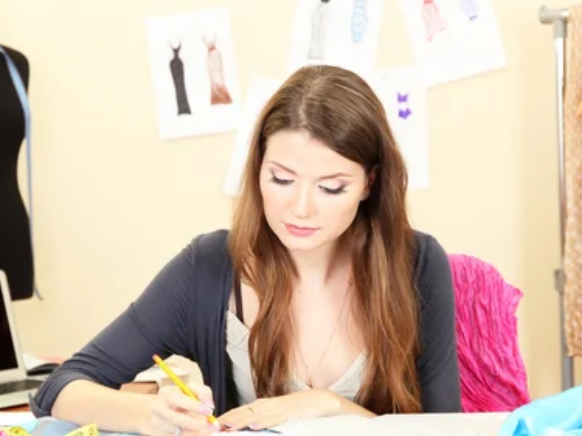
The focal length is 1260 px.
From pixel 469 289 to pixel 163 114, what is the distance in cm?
182

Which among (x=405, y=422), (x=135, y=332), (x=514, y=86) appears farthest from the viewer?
(x=514, y=86)

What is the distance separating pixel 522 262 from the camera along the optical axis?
13.6ft

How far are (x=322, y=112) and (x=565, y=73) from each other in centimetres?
184

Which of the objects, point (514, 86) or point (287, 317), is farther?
point (514, 86)

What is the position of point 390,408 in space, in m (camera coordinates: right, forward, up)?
(0.18, 2.28, -0.34)

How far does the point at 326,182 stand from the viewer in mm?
2169

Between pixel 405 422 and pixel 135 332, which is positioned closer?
pixel 405 422

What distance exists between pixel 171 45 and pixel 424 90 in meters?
0.85

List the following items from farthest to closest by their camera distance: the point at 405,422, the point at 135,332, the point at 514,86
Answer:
the point at 514,86 → the point at 135,332 → the point at 405,422

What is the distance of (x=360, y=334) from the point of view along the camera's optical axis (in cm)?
234

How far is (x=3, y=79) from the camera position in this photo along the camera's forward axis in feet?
11.6

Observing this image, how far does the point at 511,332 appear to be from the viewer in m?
2.64

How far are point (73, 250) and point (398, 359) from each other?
2202mm

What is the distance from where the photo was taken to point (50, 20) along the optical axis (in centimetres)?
421

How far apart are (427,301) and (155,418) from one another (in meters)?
0.69

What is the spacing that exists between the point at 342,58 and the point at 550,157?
755mm

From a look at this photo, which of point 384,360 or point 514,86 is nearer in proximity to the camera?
point 384,360

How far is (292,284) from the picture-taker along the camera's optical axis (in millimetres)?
2363

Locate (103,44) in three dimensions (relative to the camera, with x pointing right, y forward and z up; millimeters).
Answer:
(-630, 4224, 583)

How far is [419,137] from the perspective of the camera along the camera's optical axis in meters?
4.17

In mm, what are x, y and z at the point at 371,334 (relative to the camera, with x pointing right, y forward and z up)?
(146, 2280, -210)

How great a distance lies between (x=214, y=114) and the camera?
4.21 meters
